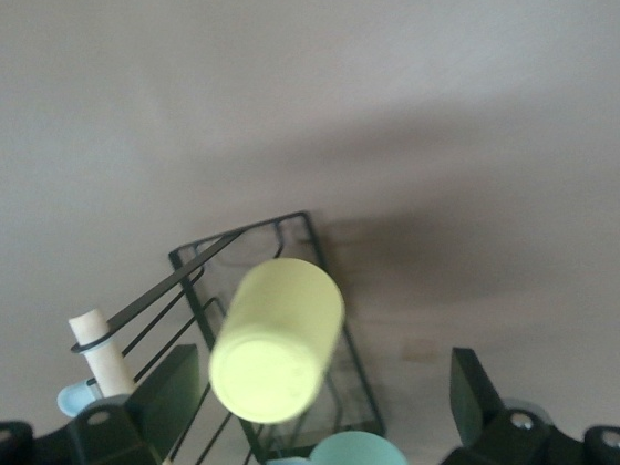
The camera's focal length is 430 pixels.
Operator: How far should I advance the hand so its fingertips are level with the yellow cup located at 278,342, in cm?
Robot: 3.9
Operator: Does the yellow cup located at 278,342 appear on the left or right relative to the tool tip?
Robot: left
